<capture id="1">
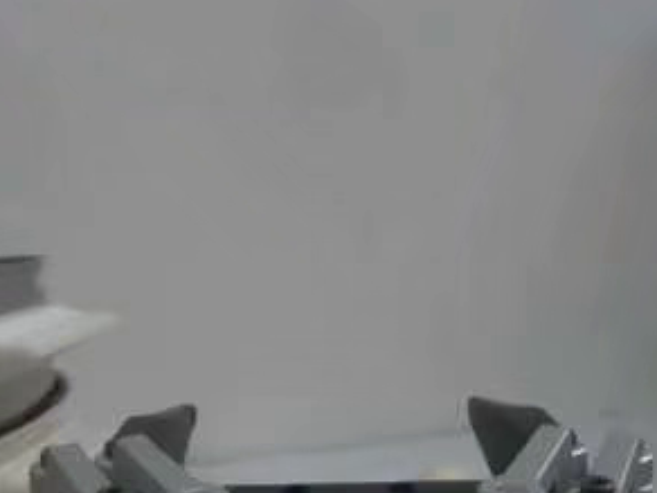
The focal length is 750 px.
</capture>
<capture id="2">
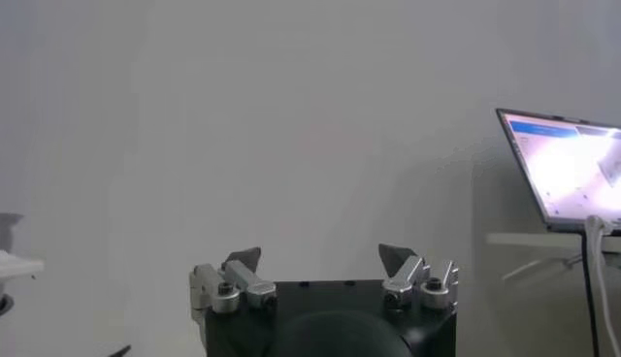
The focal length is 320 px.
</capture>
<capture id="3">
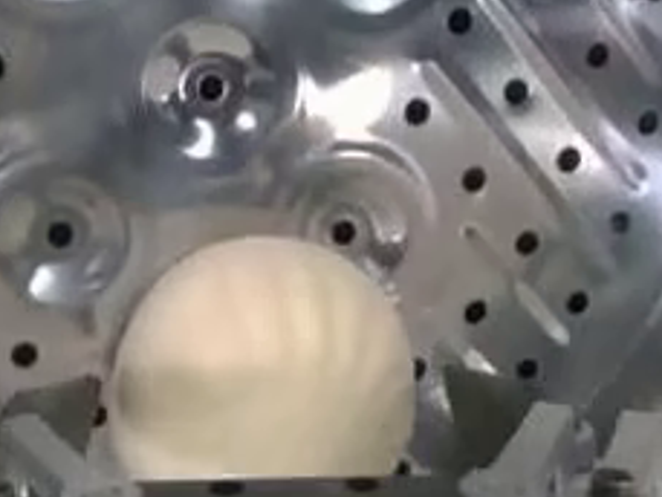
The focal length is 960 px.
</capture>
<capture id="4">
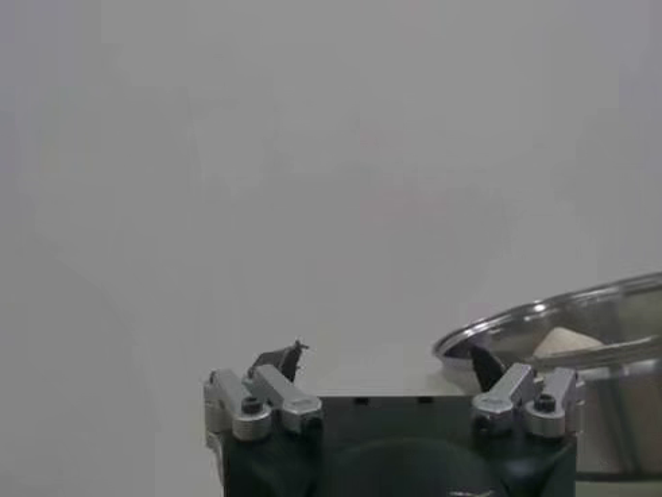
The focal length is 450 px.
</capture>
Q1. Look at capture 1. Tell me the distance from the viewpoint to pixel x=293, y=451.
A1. That's 0.672 meters.

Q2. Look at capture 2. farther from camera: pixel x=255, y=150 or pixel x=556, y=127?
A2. Pixel x=556, y=127 lies farther out.

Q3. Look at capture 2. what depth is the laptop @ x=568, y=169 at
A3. Around 0.564 meters.

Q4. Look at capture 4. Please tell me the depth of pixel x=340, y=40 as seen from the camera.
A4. 0.589 meters from the camera.

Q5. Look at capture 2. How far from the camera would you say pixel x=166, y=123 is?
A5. 0.496 meters, roughly.

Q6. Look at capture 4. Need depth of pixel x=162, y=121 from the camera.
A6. 0.557 meters or so.

